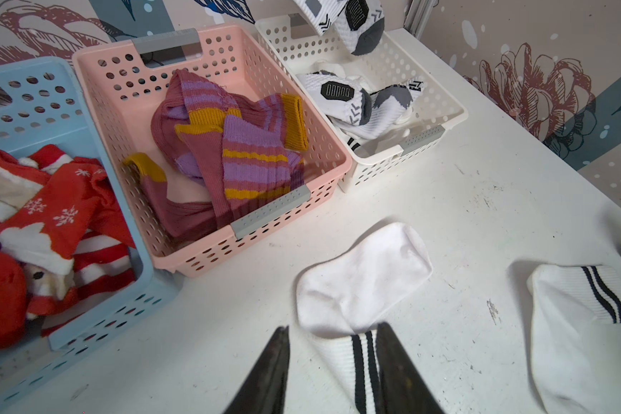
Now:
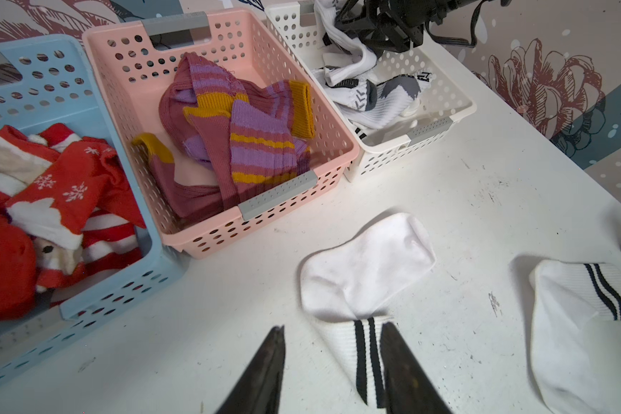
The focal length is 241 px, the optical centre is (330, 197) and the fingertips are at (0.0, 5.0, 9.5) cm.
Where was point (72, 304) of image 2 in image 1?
[62, 334]
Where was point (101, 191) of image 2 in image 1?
[92, 214]
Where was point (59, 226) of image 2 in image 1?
[49, 251]
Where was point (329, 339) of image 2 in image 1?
[326, 355]
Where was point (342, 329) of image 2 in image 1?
[340, 345]
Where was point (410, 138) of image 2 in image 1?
[403, 148]
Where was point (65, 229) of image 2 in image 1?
[56, 254]
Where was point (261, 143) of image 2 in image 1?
[254, 158]
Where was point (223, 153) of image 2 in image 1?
[215, 169]
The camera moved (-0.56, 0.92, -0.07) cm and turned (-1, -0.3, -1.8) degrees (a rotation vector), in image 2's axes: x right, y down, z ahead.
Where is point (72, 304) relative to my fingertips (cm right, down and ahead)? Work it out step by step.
Same point in image 1: (62, 334)
Lens distortion: small, but non-square pixels can throw off triangulation
Depth by eye ≈ 15.7 cm
Right of the camera ≈ -16.9 cm
Down from the camera ≈ 6.6 cm
From the fingertips = (right, down, depth) − fingertips = (-16.9, 6.6, 15.7) − (0.0, 5.0, 9.5) = (-16.9, 1.6, 6.2) cm
Is that point where the fingertips would close? no
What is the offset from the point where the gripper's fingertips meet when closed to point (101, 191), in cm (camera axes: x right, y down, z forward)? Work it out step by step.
Same point in image 1: (92, 214)
Lens distortion: small, but non-square pixels can throw off triangulation
Depth by eye ≈ 22.3 cm
Right of the camera = (x − centre x) × depth / focal length = (101 − 330) × 22.3 / 241 = -21.2 cm
Down from the camera = (y − centre y) × depth / focal length = (191 − 197) × 22.3 / 241 = -0.6 cm
From the fingertips = (right, down, depth) − fingertips = (-21.2, -0.6, 22.3) − (0.0, 5.0, 9.5) = (-21.2, -5.6, 12.8) cm
Is that point where the fingertips would close? no
